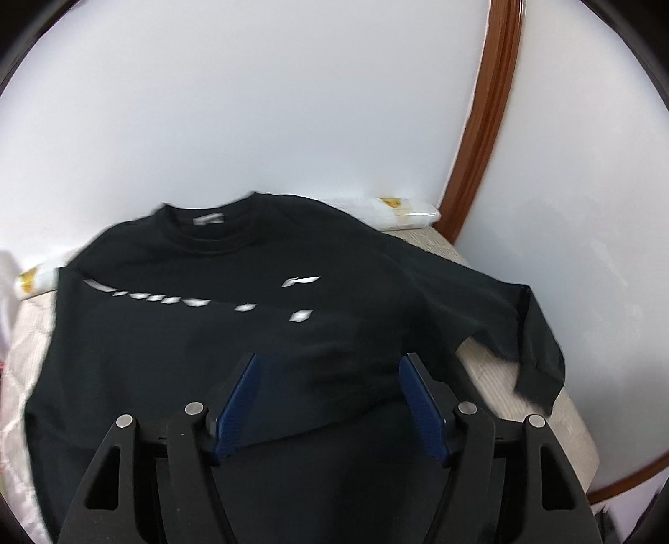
[request] In three-dimensional space, how far apart are the spot at pixel (443, 283) and the spot at pixel (271, 428) in cm? Answer in a sentence.
[reply] Taking depth into account, the spot at pixel (443, 283) and the spot at pixel (271, 428) are 30.9 cm apart.
[request] Now determine: the spot at pixel (499, 406) or the spot at pixel (379, 483), which is farther from the camera? Answer in a sentence.
[reply] Of the spot at pixel (499, 406) and the spot at pixel (379, 483), the more distant from the viewpoint is the spot at pixel (499, 406).
[request] Find the distance between the spot at pixel (230, 260) and the spot at pixel (379, 483). Measure in cm. Answer in a sentence.
[reply] The spot at pixel (379, 483) lies at a distance from the spot at pixel (230, 260) of about 32.4 cm.
[request] What's the distance to the spot at pixel (326, 127) from the camera position in cm? Answer in a sentence.
[reply] The distance from the camera to the spot at pixel (326, 127) is 35.2 cm.
[request] Check the photo: how much farther is the spot at pixel (409, 316) than the spot at pixel (271, 428) in cm? Answer in a sentence.
[reply] The extra depth of the spot at pixel (409, 316) over the spot at pixel (271, 428) is 10.8 cm.
[request] Depth to the spot at pixel (230, 260), please. Measure in cm. Tell me briefly.
[reply] The spot at pixel (230, 260) sits 34.3 cm from the camera.
